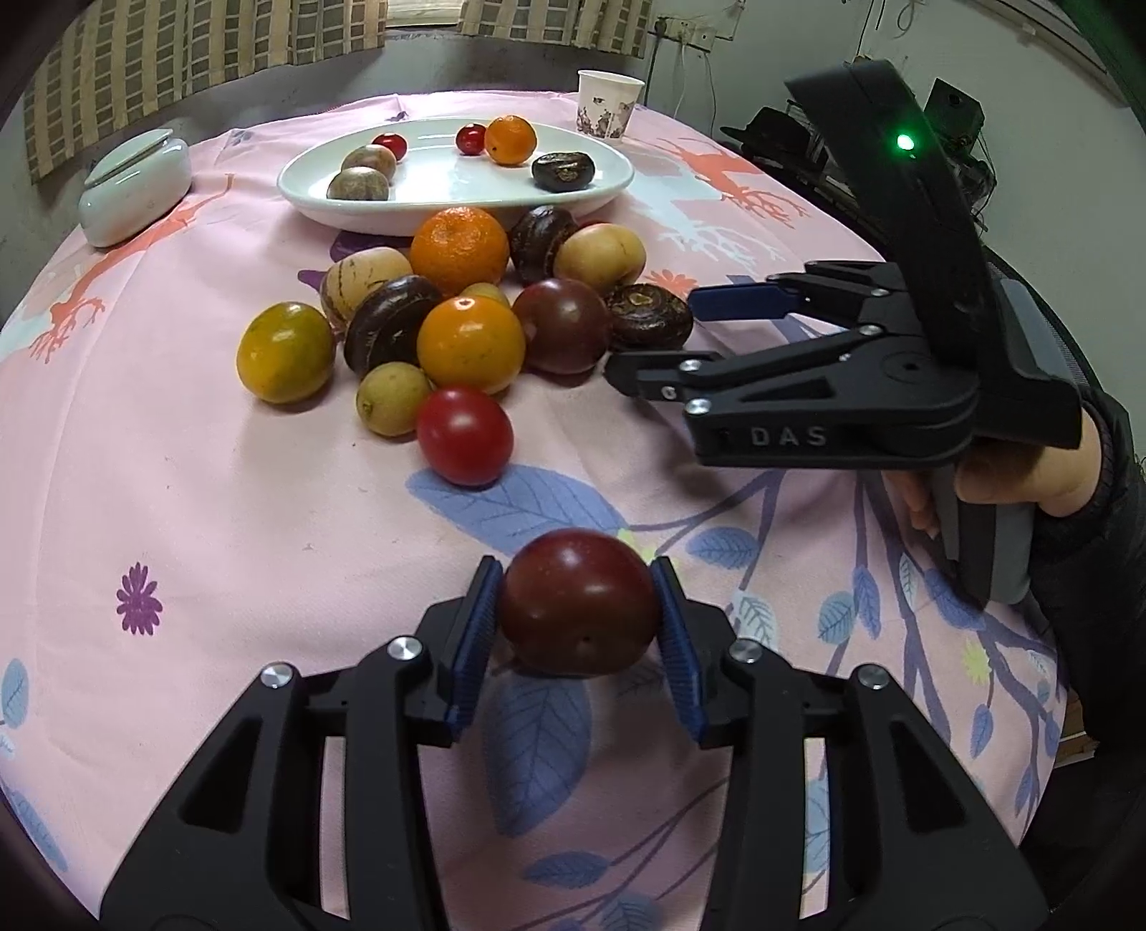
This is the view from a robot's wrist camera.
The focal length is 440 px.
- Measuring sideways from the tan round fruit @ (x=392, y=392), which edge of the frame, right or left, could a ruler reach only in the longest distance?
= right
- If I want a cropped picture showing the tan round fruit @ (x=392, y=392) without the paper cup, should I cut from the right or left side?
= right
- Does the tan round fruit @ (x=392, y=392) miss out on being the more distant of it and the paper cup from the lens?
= yes
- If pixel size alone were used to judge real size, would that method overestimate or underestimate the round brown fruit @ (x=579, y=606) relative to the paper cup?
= overestimate
